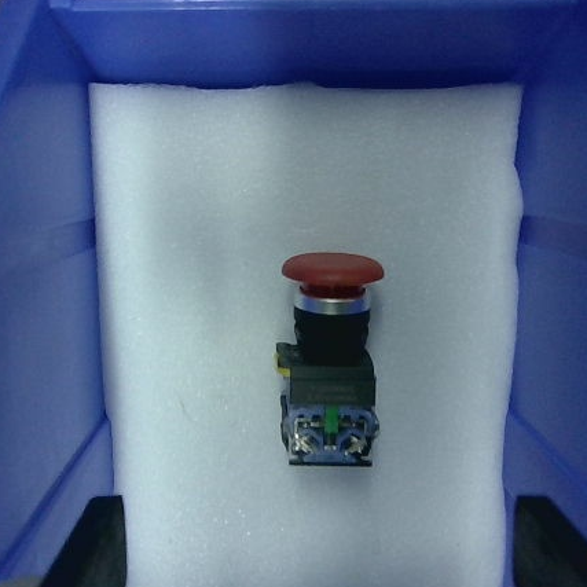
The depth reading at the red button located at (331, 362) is 242 mm.
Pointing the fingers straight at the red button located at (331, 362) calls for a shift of 9 mm to the right and 17 mm up.
